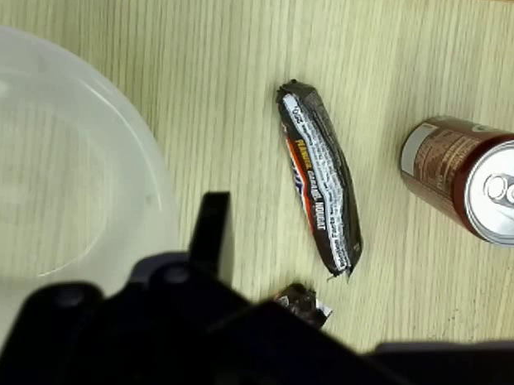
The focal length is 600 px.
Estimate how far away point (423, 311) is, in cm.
41.4
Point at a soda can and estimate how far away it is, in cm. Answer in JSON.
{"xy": [480, 170], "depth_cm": 29.5}
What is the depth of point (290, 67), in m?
0.379
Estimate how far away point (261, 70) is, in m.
0.377
